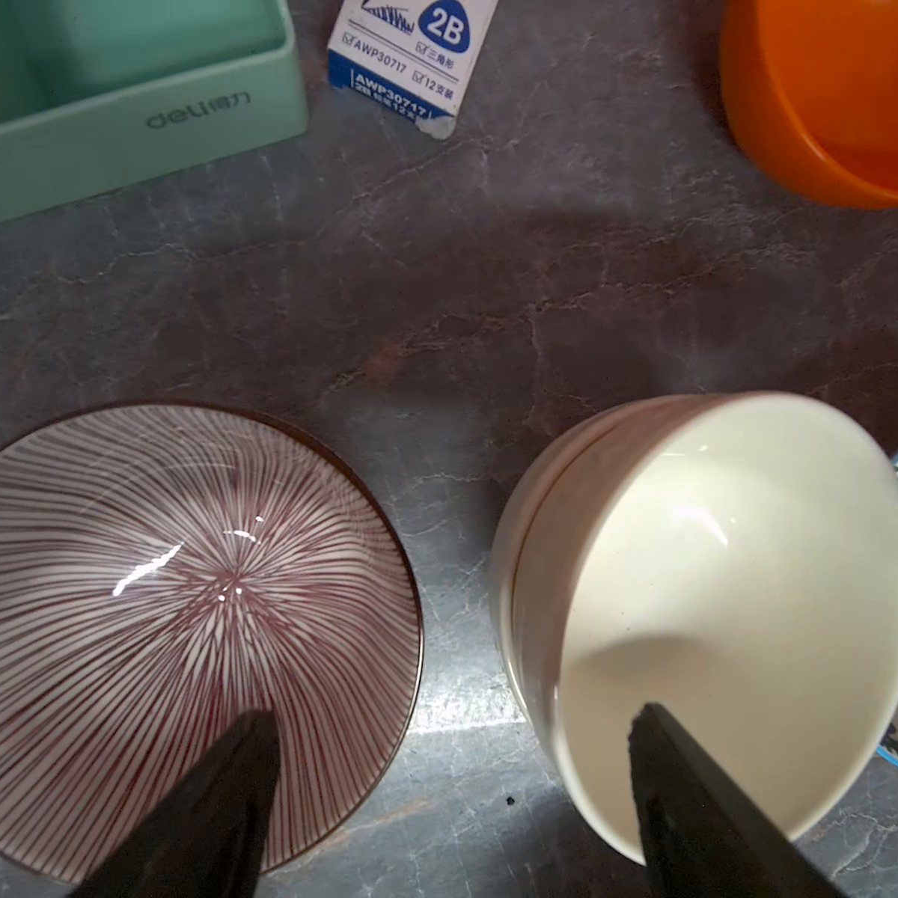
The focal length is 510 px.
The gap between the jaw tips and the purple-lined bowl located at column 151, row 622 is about 0.110 meters.
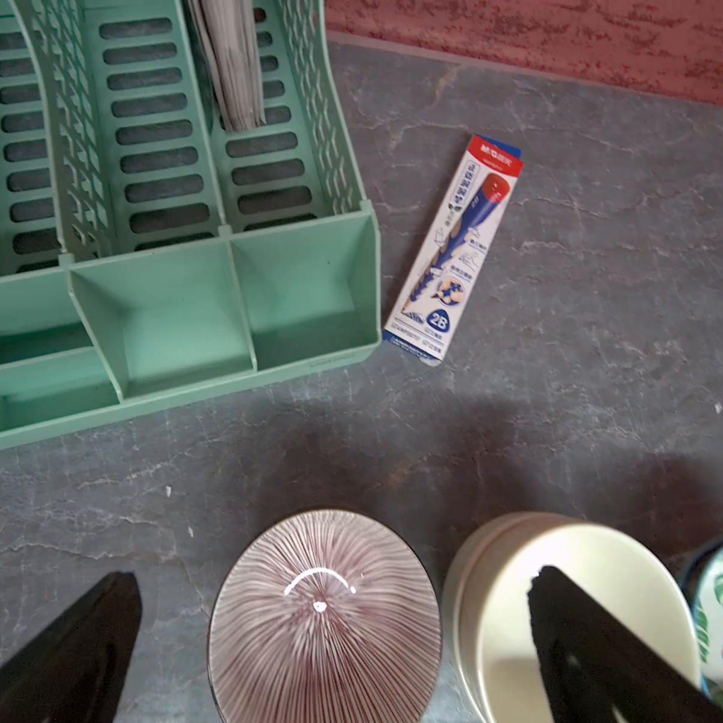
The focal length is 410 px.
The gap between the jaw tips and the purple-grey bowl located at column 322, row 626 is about 0.172 meters.
